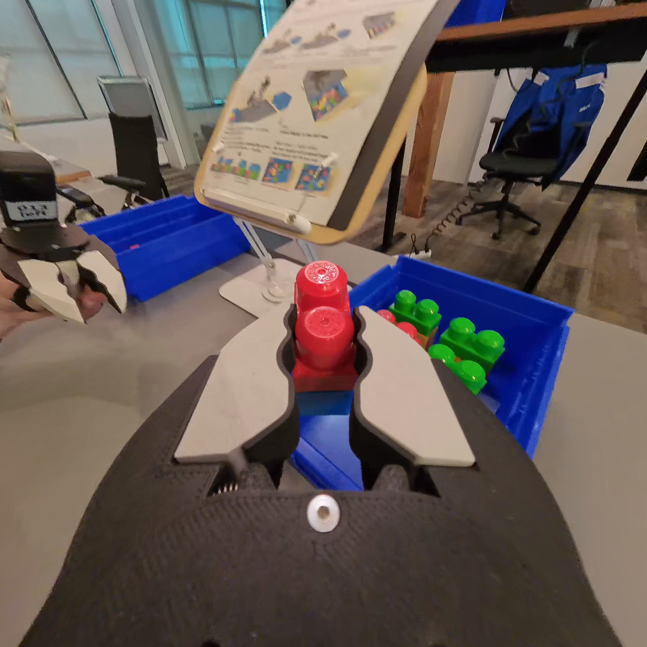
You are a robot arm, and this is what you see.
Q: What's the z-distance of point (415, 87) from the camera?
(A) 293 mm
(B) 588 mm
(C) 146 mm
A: (A)
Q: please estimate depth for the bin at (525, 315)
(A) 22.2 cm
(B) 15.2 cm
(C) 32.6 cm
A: (C)
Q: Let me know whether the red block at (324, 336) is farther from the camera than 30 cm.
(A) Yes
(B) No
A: (B)
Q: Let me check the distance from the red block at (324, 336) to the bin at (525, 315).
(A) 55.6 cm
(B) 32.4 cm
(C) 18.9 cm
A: (B)
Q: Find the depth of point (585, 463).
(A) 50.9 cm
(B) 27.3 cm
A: (B)
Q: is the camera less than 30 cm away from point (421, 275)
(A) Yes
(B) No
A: (B)
